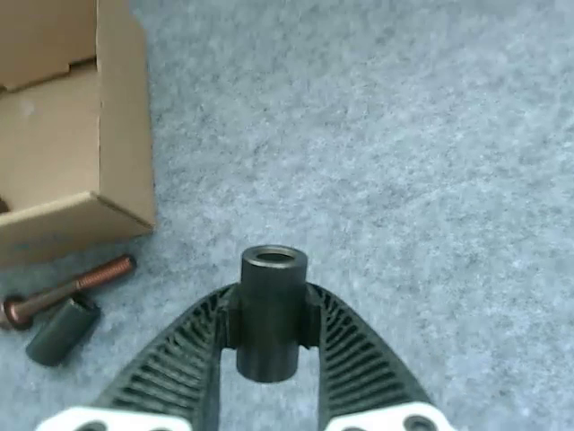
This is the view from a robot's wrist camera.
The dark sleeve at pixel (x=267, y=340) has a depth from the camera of 4.2 inches.
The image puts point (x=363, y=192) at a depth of 8.2 inches.
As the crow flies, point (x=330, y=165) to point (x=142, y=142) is 4.3 inches.
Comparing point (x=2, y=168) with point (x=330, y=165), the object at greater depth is point (x=2, y=168).
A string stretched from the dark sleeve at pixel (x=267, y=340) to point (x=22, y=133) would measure 9.9 inches.
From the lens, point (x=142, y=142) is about 9.2 inches away.
